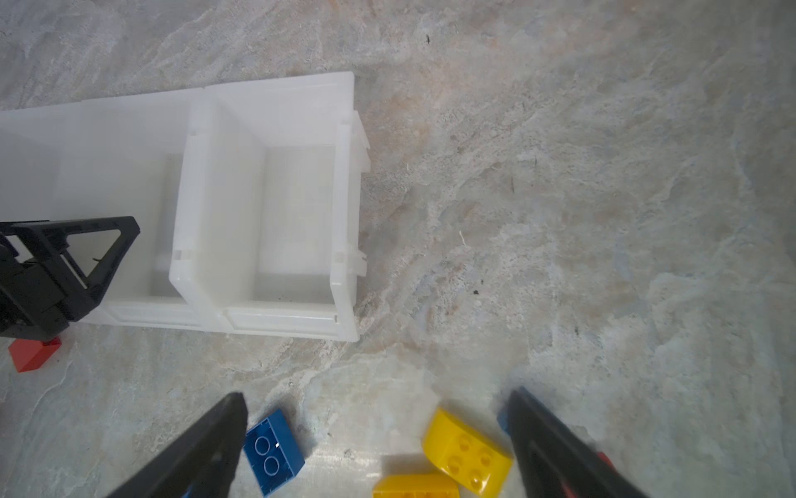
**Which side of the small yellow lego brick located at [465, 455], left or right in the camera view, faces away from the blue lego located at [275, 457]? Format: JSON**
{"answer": "right"}

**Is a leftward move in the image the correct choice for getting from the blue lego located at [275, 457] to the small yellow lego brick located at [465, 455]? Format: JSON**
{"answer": "no"}

